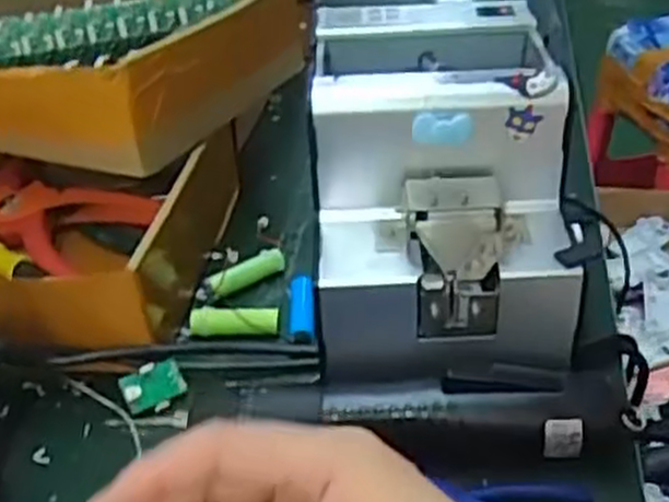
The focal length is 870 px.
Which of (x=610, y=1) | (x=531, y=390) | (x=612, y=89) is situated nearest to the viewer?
(x=531, y=390)

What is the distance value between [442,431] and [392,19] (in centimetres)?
22.2

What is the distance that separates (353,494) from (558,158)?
219 millimetres

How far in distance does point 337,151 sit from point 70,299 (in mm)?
154

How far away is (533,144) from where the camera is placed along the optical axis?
1.367 feet

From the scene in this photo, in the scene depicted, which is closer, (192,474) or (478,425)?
(192,474)

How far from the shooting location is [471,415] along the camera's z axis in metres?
0.40

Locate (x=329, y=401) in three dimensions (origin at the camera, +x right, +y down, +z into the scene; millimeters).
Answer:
(-2, 70, 406)

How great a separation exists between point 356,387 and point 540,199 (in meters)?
0.13

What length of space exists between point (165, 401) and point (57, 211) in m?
0.18

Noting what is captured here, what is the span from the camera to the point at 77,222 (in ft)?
1.88

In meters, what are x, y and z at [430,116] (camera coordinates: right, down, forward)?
(0.045, -0.063, 0.407)

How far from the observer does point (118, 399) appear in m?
0.44

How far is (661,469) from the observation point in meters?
0.76

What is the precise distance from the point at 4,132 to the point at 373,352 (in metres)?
0.26

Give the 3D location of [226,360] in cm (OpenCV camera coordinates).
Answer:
(-5.7, 5.8, 46.9)

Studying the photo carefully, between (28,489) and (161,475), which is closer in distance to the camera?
(161,475)

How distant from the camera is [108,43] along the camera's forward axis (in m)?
0.54

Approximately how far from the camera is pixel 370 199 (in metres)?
0.43

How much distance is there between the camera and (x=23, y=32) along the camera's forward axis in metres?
0.54

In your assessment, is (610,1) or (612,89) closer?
(612,89)

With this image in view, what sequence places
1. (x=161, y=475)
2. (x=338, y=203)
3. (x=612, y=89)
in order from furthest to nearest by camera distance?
1. (x=612, y=89)
2. (x=338, y=203)
3. (x=161, y=475)

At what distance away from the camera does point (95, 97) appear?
1.537 feet
